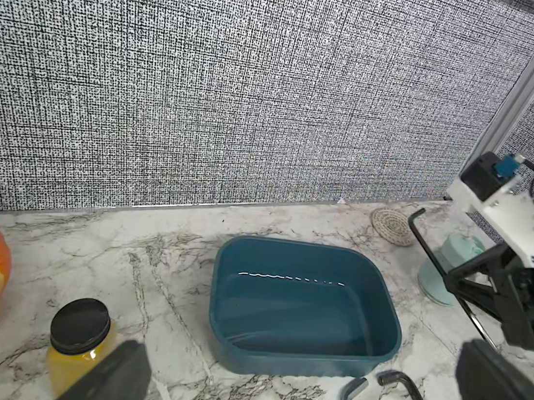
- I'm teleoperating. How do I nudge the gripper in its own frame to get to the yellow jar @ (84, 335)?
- Left by 17.6cm, down by 14.9cm, forward by 12.1cm
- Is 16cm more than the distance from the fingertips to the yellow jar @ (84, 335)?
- No
